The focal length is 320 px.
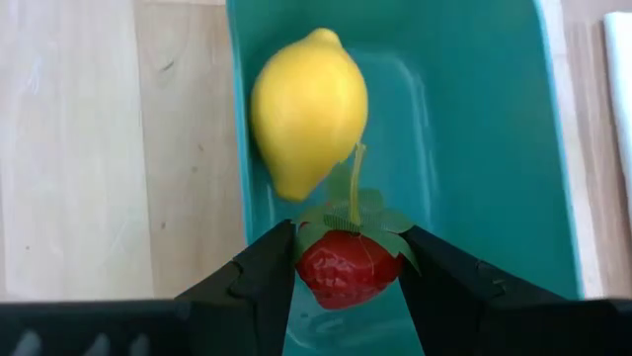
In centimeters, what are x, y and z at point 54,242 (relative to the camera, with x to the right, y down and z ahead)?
(-9.5, 2.2, 11.4)

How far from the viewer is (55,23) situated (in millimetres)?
120

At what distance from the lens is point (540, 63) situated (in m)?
0.111

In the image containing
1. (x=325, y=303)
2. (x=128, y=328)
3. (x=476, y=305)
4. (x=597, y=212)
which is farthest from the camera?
(x=597, y=212)

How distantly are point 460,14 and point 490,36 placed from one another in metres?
0.015

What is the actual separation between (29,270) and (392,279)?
125mm

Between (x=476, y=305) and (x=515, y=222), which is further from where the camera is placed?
(x=515, y=222)

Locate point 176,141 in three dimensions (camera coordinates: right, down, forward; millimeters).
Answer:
(-57, -16, 128)

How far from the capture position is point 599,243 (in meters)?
0.180

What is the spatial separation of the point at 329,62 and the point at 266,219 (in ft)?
0.214

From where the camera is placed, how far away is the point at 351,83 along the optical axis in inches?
4.23

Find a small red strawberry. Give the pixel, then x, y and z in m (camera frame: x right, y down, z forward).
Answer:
(346, 275), at (0.007, 0.023, 0.079)

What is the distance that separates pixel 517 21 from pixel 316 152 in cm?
8.6

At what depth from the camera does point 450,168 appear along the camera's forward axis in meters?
0.148

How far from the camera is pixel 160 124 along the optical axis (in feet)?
0.417

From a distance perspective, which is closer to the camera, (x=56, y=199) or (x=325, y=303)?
(x=325, y=303)

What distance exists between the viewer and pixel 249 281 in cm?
6.5

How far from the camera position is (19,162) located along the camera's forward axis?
0.114 metres

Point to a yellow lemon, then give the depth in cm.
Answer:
[308, 109], 10.3 cm
